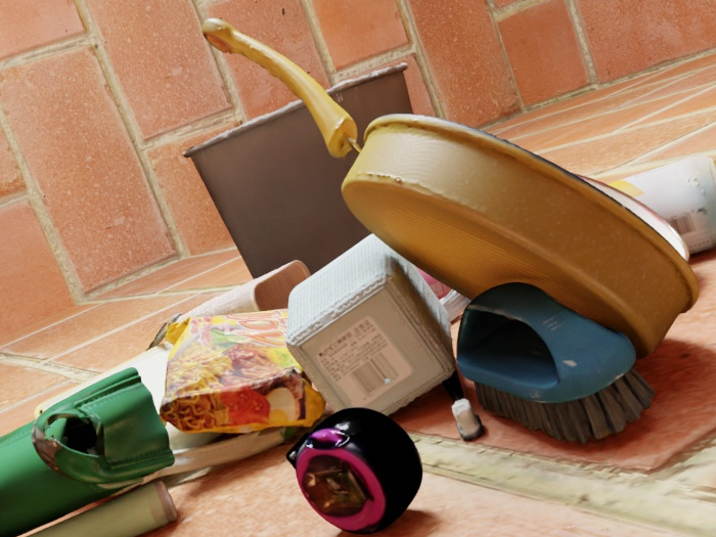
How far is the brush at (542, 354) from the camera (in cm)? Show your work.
Opposite edges: (464, 310), (648, 407)
Physical span parallel to the image plane ≈ 10.7 cm
Span in the image = √((648 - 464)² + (407 - 310)²) = 208 px
Focal length ≈ 940 px
Depth = focal length · physical span / span in the image = 940 · 10.7 / 208 = 48.4 cm
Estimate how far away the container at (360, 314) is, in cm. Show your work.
Opposite edges: (325, 266), (415, 399)
Physical span parallel to the image plane ≈ 10.5 cm
Span in the image = √((415 - 325)² + (399 - 266)²) = 161 px
Depth = focal length · physical span / span in the image = 940 · 10.5 / 161 = 61.3 cm
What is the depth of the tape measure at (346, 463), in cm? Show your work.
Opposite edges: (317, 424), (399, 517)
Physical span parallel to the image plane ≈ 5.8 cm
Span in the image = √((399 - 317)² + (517 - 424)²) = 124 px
Depth = focal length · physical span / span in the image = 940 · 5.8 / 124 = 44.0 cm
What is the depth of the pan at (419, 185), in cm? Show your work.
Opposite edges: (207, 39), (682, 239)
Physical span parallel to the image plane ≈ 30.4 cm
Span in the image = √((682 - 207)² + (239 - 39)²) = 515 px
Depth = focal length · physical span / span in the image = 940 · 30.4 / 515 = 55.5 cm
